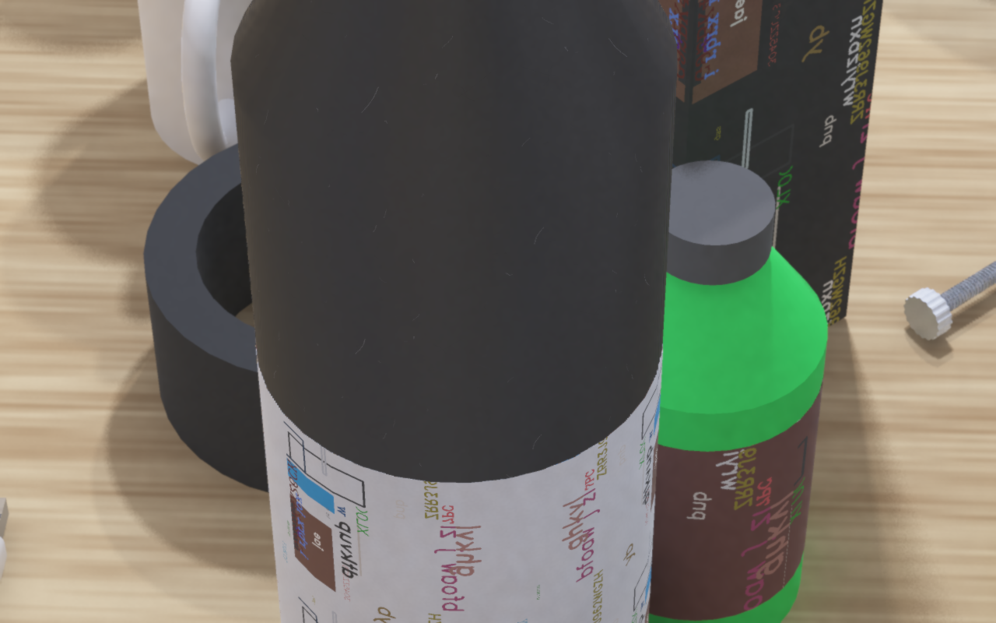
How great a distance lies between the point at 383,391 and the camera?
56.0 cm

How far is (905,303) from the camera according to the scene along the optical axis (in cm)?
82.3

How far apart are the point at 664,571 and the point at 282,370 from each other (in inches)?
6.76

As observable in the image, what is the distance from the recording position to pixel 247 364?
2.460 ft

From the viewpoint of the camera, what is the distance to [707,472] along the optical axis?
689 millimetres

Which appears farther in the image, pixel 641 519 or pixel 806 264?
pixel 806 264

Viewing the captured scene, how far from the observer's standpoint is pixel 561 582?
0.61 m

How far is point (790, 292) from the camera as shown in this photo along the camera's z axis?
68.3 centimetres

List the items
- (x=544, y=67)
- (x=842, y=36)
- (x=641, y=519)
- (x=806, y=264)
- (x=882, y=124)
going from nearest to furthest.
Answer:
(x=544, y=67) → (x=641, y=519) → (x=842, y=36) → (x=806, y=264) → (x=882, y=124)

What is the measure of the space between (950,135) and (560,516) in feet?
1.11

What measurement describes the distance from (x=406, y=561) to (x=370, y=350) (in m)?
0.06

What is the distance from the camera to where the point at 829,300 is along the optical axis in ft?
2.68

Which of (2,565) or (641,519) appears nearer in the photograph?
(641,519)

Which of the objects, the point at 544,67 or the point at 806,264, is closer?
the point at 544,67

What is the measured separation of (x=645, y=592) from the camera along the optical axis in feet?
2.13

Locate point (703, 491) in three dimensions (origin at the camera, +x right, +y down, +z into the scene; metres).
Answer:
(0.051, 0.044, 0.694)

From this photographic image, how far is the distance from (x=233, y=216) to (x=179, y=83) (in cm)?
7.1

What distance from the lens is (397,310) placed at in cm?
54.3

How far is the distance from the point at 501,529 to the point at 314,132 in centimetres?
10.6

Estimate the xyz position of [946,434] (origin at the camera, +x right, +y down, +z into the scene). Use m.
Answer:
(0.127, 0.035, 0.796)

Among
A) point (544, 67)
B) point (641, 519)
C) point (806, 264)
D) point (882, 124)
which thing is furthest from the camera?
point (882, 124)

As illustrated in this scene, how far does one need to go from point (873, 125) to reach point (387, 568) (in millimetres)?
346

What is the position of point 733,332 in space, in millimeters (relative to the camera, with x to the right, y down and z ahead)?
(56, 5, 671)
